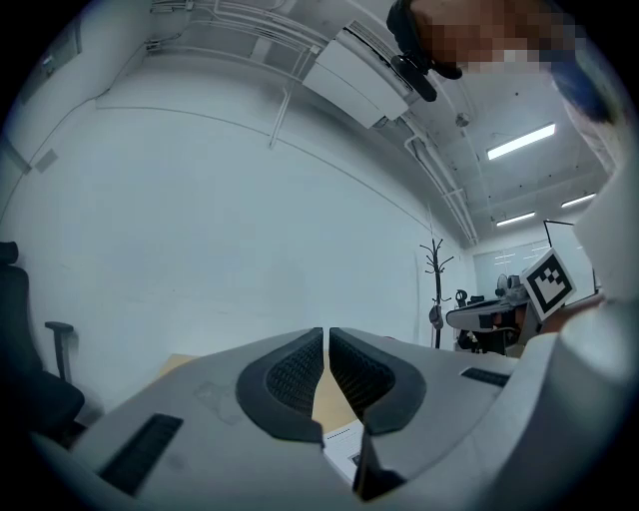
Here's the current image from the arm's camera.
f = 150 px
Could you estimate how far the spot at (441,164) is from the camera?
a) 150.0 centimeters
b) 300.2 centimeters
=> a
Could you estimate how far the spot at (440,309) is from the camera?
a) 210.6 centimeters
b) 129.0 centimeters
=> b
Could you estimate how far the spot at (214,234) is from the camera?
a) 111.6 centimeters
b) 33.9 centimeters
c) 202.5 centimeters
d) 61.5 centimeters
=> d
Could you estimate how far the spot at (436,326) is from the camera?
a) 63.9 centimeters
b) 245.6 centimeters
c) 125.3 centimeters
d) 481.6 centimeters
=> c
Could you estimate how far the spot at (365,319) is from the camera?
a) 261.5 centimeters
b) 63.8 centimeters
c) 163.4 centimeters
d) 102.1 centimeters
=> d
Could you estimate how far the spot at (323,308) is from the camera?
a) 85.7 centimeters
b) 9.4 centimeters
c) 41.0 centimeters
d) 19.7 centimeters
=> a
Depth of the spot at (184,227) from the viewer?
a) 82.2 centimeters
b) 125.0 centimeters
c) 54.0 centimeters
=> c
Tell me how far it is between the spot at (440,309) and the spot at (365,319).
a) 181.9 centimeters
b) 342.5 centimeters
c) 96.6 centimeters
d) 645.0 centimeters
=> c
